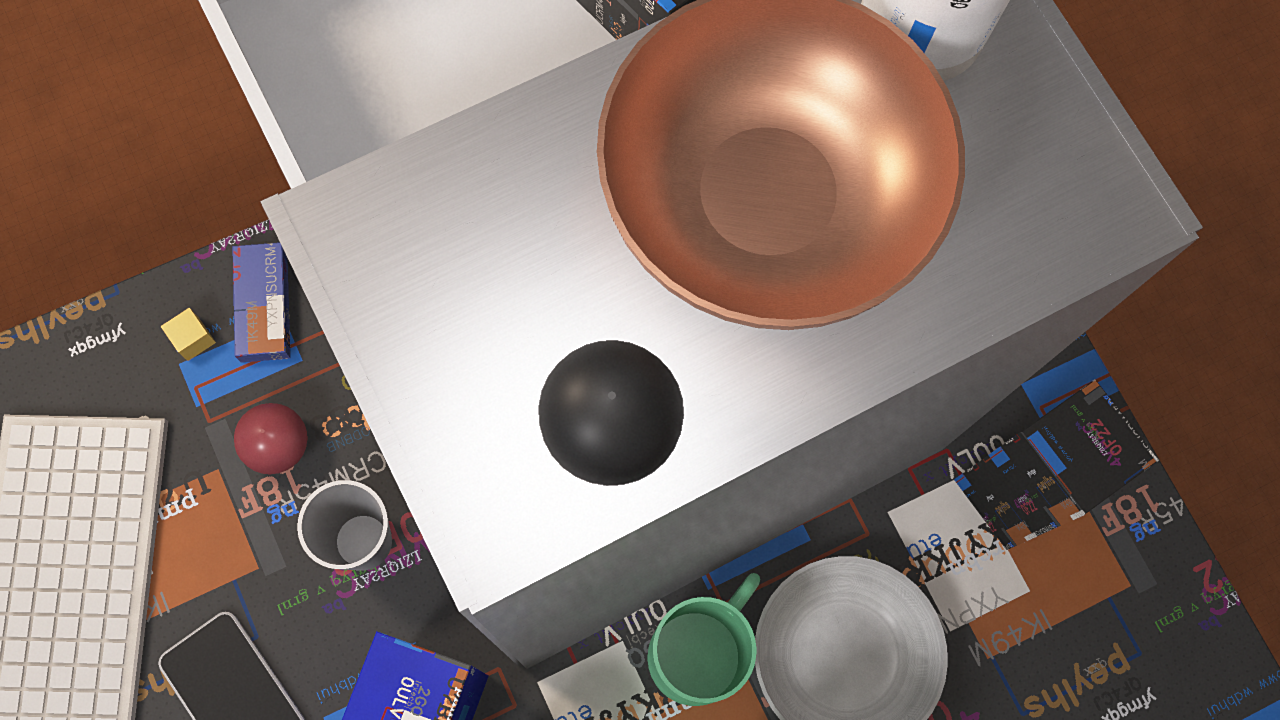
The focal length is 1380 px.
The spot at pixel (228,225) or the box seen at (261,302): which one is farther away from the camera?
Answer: The spot at pixel (228,225).
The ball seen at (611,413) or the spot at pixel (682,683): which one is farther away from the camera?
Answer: The spot at pixel (682,683).
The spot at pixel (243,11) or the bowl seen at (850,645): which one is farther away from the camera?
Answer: The bowl seen at (850,645).
